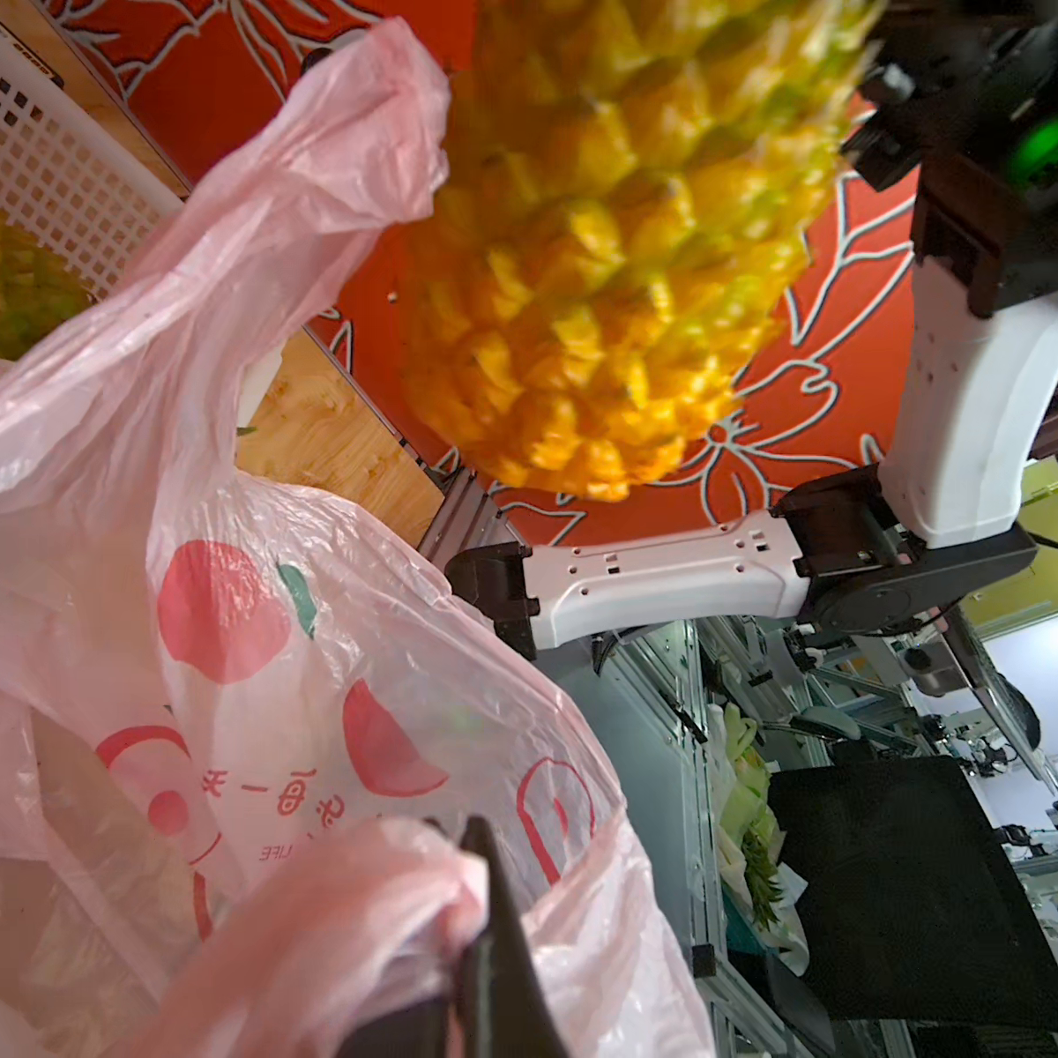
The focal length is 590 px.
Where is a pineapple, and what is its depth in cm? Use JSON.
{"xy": [644, 122], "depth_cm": 10.7}
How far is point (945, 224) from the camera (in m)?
0.249
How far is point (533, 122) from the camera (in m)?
0.112
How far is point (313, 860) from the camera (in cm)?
8.2
